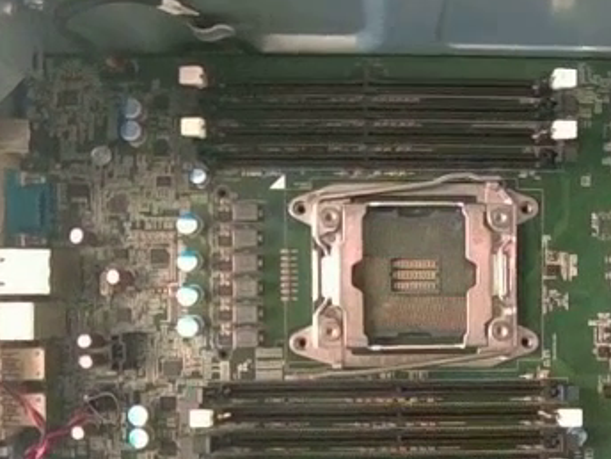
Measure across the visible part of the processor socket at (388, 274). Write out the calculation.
Physical size ≈ 8.5 cm
Endpoints: (313, 274), (515, 274)
Size in the image = 515 - 313 = 202 px
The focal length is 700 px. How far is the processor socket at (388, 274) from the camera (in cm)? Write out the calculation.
Distance = focal length * physical size / size in the image = 700 * 8.5 / 202 = 29.5 cm
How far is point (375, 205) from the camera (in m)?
0.292
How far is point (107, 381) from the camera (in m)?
0.293
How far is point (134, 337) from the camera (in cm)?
29.3
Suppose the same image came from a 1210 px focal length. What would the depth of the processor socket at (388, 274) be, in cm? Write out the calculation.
Distance = focal length * physical size / size in the image = 1210 * 8.5 / 202 = 50.9 cm
